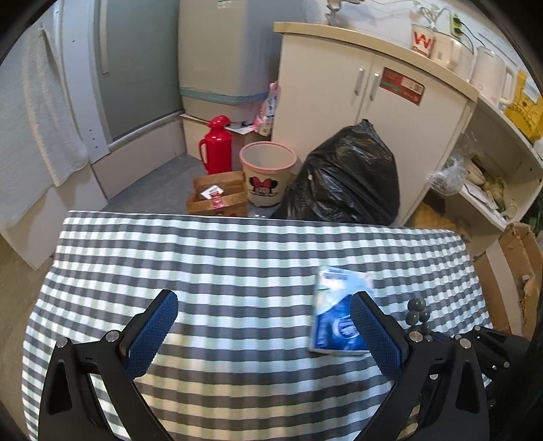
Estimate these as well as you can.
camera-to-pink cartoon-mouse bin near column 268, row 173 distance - 78.4 cm.
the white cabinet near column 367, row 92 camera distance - 51.8 cm.
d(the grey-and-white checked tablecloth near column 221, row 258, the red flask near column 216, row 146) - 73.6 cm.
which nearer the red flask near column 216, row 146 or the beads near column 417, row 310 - The beads.
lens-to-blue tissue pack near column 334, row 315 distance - 14.4 cm.
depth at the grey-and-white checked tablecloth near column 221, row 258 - 19.1 cm.
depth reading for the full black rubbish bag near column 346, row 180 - 63.6 cm.
